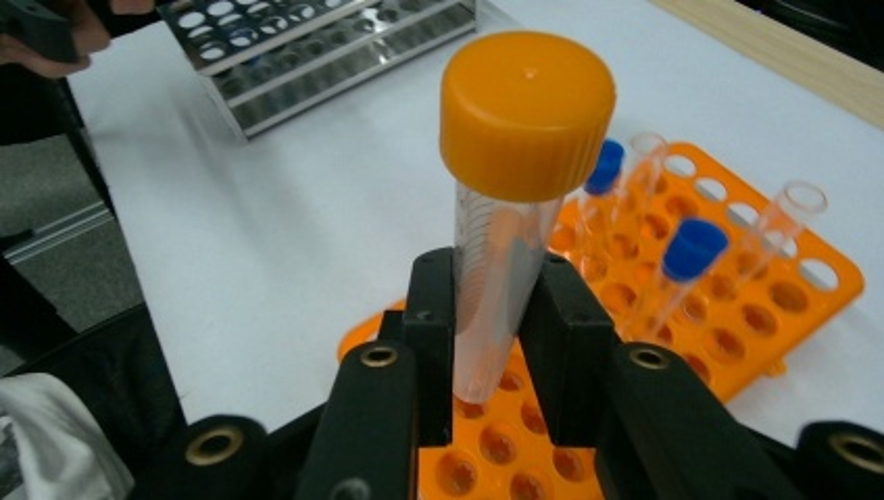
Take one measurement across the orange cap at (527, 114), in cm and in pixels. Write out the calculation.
Real size ≈ 2.0 cm
Opposite edges: (527, 32), (527, 201)
Size in pixels = 201 − 32 = 169 px
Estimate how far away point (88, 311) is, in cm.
105.6
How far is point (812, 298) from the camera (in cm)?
21.8
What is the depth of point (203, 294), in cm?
30.2
